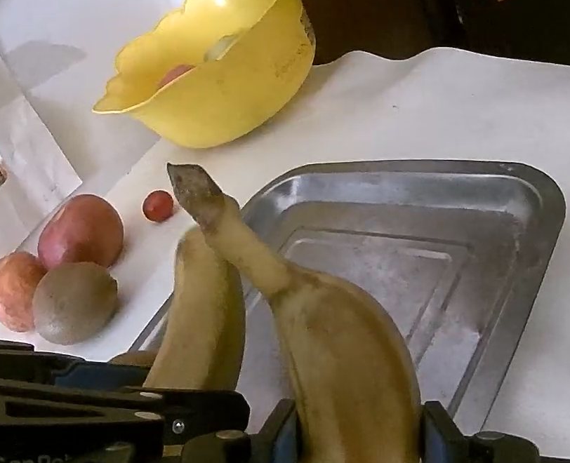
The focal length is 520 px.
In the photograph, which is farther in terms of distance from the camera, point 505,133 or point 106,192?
point 106,192

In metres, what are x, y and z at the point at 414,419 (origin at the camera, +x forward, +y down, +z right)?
(0.119, 0.046, 0.031)

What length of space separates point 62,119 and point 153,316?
264 millimetres

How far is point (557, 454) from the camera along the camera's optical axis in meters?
0.150

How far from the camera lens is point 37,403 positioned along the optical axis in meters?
0.105

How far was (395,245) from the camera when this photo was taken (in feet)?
0.876

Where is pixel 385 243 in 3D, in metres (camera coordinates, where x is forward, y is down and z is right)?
(0.272, 0.006, 0.052)

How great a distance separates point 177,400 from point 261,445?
64 millimetres

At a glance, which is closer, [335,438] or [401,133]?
[335,438]

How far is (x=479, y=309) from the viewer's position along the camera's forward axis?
0.686 ft

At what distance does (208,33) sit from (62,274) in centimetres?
30.5

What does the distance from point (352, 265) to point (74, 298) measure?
0.607ft

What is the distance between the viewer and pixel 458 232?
0.249 m

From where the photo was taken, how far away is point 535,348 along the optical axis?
188 mm

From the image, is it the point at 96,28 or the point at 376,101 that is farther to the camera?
the point at 96,28

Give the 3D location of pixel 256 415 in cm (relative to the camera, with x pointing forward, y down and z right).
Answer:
(23.0, 8.3, -1.4)

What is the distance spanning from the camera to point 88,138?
19.93 inches

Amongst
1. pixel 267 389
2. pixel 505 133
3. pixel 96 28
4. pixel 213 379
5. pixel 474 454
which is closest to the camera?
pixel 474 454

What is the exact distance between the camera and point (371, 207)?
11.76 inches

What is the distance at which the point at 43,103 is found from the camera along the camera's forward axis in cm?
46.5

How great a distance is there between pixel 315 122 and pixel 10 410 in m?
0.352

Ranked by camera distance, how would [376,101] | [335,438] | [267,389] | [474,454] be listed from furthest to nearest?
1. [376,101]
2. [267,389]
3. [335,438]
4. [474,454]

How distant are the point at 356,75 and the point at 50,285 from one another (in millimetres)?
304
